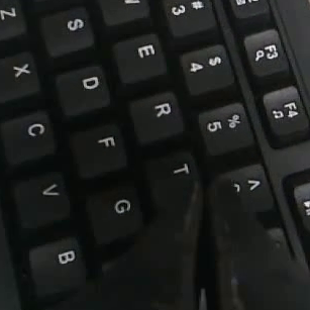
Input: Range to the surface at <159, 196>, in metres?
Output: It's 0.146 m away.
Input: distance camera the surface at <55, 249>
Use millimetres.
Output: Around 147 mm.
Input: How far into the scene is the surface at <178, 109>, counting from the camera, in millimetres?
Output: 148 mm, roughly.
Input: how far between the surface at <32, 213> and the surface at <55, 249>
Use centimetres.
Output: That's roughly 1.2 cm.
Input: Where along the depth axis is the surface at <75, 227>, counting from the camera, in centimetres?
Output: Roughly 14.8 cm from the viewpoint.
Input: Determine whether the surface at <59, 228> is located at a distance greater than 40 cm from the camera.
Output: No.
